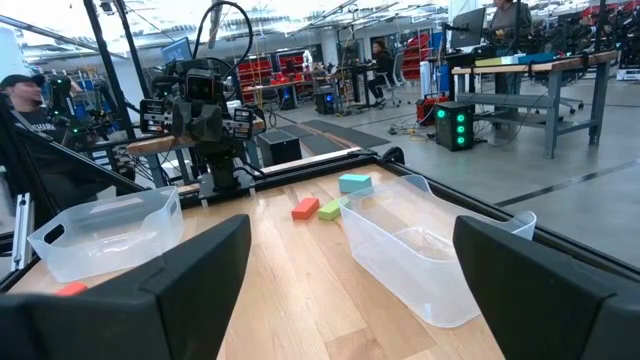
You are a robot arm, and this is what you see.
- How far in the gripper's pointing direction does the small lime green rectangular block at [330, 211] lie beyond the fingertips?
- 397 millimetres
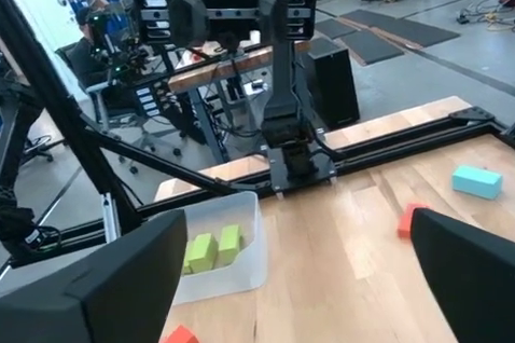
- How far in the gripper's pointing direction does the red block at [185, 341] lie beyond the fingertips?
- 220 millimetres
